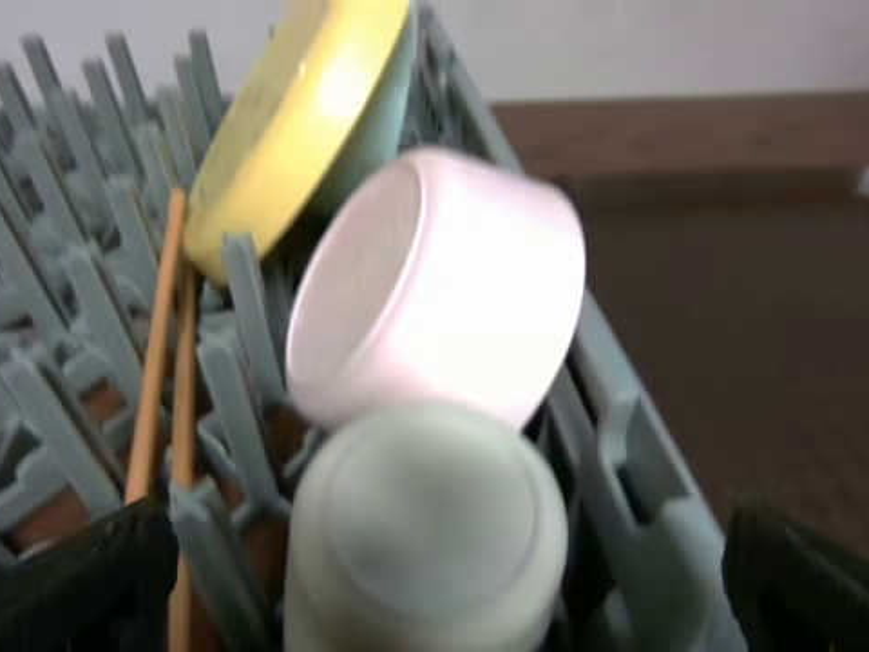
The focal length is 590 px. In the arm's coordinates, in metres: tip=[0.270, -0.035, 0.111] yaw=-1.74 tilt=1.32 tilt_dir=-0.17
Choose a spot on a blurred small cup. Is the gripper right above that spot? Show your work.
Blurred small cup: pixel (420, 526)
Where the gripper would land: (434, 594)
Gap right in the picture ≈ -0.002 m
Gap up in the picture ≈ 0.013 m
Picture right, in the arm's axes = (cos(yaw), sin(yaw)) = (cos(-1.74), sin(-1.74)) = (-0.168, -0.986)
Picture up, in the arm's axes = (-sin(yaw), cos(yaw)) = (0.986, -0.168)
Move = gap right × picture right + gap up × picture up = -0.002 × (-0.168, -0.986) + 0.013 × (0.986, -0.168) = (0.013, 0.000) m
Goal = tip + move = (0.270, -0.035) + (0.013, 0.000) = (0.283, -0.035) m
Distance to move = √(0.013² + 0.000²) = 0.013 m
Lined up (within 0.02 m)? 0.013 < 0.02, so yes
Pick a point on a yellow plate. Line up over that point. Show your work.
Yellow plate: pixel (296, 125)
Where the gripper would land: (434, 594)
Gap right in the picture ≈ -0.053 m
Gap up in the picture ≈ 0.155 m
Picture right, in the arm's axes = (cos(yaw), sin(yaw)) = (cos(-1.74), sin(-1.74)) = (-0.168, -0.986)
Picture up, in the arm's axes = (-sin(yaw), cos(yaw)) = (0.986, -0.168)
Move = gap right × picture right + gap up × picture up = -0.053 × (-0.168, -0.986) + 0.155 × (0.986, -0.168) = (0.162, 0.026) m
Goal = tip + move = (0.270, -0.035) + (0.162, 0.026) = (0.432, -0.009) m
Distance to move = √(0.162² + 0.026²) = 0.164 m
Lined up to begin with (within 0.02 m)? 0.164 ≥ 0.02, so no
